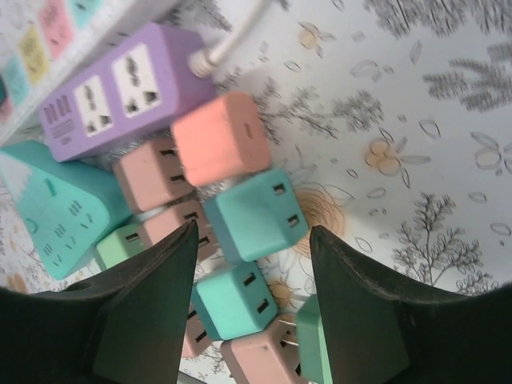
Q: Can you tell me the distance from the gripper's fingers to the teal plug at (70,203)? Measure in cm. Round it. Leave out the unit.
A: 18
